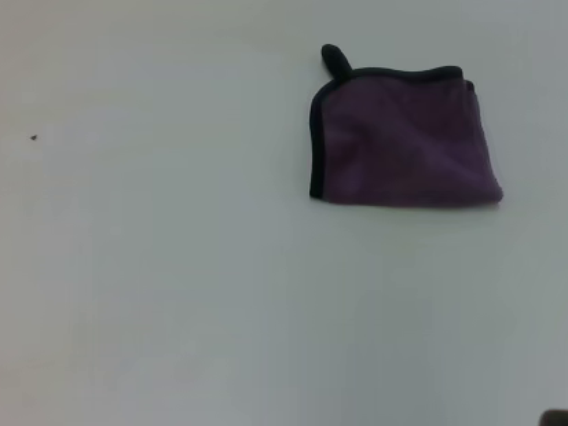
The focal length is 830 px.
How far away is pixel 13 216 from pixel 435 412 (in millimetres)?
297

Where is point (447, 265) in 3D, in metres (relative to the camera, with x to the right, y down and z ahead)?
(0.106, 0.034, 0.539)

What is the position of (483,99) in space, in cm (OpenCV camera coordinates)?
(14.6, -8.3, 61.0)

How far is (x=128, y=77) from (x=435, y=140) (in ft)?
0.739

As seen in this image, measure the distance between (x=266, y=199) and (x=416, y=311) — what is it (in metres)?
0.126

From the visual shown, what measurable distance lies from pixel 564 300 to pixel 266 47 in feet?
0.931

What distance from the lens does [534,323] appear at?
51.9 centimetres

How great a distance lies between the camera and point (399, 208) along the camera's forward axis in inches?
22.11

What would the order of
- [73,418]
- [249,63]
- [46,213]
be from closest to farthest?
[73,418] → [46,213] → [249,63]

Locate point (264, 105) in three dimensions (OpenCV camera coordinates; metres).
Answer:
(-0.014, -0.078, 0.605)

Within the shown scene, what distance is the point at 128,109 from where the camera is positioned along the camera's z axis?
0.601 m

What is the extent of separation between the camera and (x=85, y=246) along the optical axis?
54.4 cm

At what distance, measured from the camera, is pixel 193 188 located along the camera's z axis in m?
0.567

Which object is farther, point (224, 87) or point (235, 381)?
point (224, 87)

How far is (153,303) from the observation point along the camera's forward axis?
0.524 metres

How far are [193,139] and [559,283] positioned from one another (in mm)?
265

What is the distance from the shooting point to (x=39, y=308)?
522 mm

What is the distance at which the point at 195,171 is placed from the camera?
1.887ft

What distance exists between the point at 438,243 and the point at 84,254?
229 millimetres

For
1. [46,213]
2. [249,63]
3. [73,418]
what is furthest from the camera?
[249,63]

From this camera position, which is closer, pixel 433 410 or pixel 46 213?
pixel 433 410

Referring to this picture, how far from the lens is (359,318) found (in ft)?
1.705
